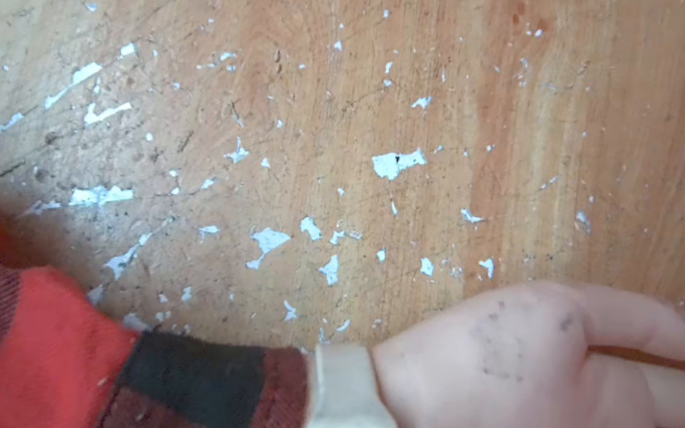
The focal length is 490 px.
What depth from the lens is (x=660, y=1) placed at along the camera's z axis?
0.678 feet

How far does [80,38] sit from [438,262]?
0.496 feet

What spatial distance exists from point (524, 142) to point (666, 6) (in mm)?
89

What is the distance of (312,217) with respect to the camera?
179 millimetres

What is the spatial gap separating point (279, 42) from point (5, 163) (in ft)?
0.340

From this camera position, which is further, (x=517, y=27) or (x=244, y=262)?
(x=517, y=27)

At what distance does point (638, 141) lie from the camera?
0.194m

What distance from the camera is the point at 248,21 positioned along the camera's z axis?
0.626 ft

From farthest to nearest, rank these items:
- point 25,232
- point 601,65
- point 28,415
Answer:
point 601,65, point 25,232, point 28,415

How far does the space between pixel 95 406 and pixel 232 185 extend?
8.5 centimetres

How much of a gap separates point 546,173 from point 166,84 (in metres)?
0.146

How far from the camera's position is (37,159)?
0.575 feet

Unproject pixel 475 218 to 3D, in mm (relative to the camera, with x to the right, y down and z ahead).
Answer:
(50, 1, 183)

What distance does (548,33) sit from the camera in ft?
0.655

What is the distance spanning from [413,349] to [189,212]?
9.1 centimetres

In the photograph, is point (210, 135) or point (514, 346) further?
point (210, 135)

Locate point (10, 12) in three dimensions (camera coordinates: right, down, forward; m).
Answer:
(-0.120, -0.068, 0.184)

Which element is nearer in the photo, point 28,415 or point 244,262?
point 28,415

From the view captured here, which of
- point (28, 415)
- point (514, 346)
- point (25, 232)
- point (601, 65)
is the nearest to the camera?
point (28, 415)

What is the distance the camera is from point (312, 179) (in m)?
0.181

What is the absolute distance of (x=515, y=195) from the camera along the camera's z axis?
0.610 ft

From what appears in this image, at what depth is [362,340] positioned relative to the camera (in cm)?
17.2

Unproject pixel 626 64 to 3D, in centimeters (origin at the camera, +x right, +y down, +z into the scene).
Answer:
(11.7, -5.7, 20.0)
